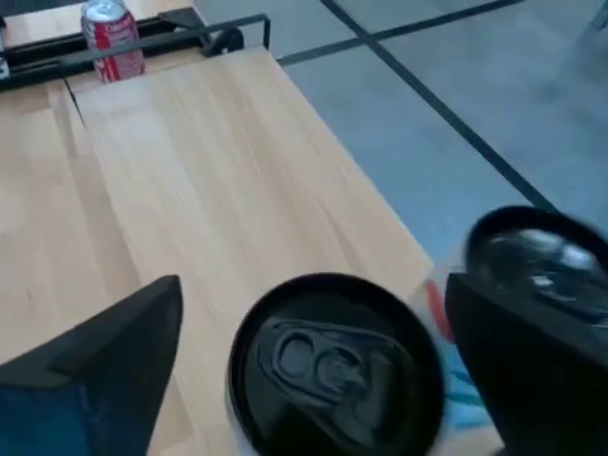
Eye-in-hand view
Input: Distance of the spot at x=587, y=191 from camera < 4 m? Return a boolean.
Output: true
Input: Depth of the spot at x=537, y=58 from the viewer? In meters, please.
Output: 2.18 m
Input: Distance from camera: which is greater, the spot at x=546, y=131 or the spot at x=508, y=245?
Output: the spot at x=546, y=131
Input: Give the depth of the spot at x=79, y=234 relative to the camera. In meters, please.
Output: 0.44 m
